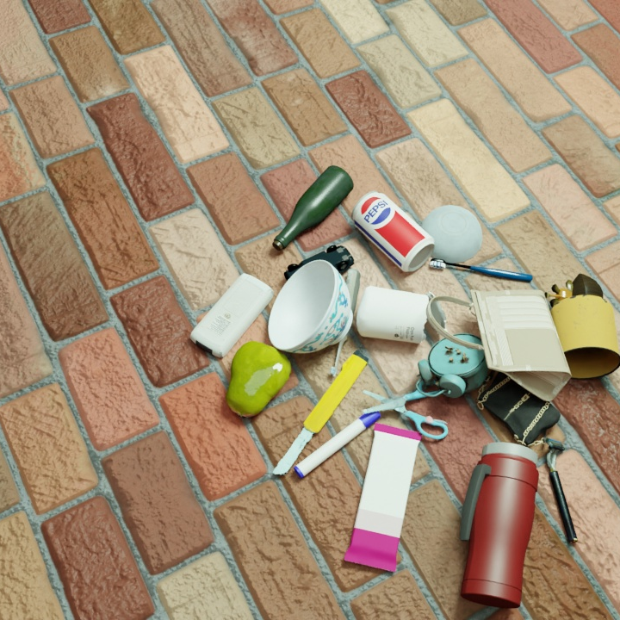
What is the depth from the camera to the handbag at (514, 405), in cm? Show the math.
Opposite edges: (487, 380), (545, 433)
Real span parallel to the image plane ~ 11.4 cm
Span in pixels = sqrt((545 - 487)**2 + (433 - 380)**2) = 79 px
Focal length ~ 790 px
Distance = focal length * real span / span in pixels = 790 * 11.4 / 79 = 114.0 cm
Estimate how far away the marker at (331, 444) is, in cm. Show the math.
Opposite edges: (296, 474), (378, 411)
Real span parallel to the image plane ~ 14.4 cm
Span in pixels = sqrt((378 - 296)**2 + (474 - 411)**2) = 103 px
Distance = focal length * real span / span in pixels = 790 * 14.4 / 103 = 110.4 cm
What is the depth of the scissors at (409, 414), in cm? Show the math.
Opposite edges: (362, 411), (448, 434)
Real span parallel to the image plane ~ 12.8 cm
Span in pixels = sqrt((448 - 362)**2 + (434 - 411)**2) = 89 px
Distance = focal length * real span / span in pixels = 790 * 12.8 / 89 = 113.6 cm
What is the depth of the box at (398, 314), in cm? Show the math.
Opposite edges: (356, 310), (427, 321)
Real span parallel to the image plane ~ 10.7 cm
Span in pixels = sqrt((427 - 356)**2 + (321 - 310)**2) = 72 px
Distance = focal length * real span / span in pixels = 790 * 10.7 / 72 = 117.4 cm
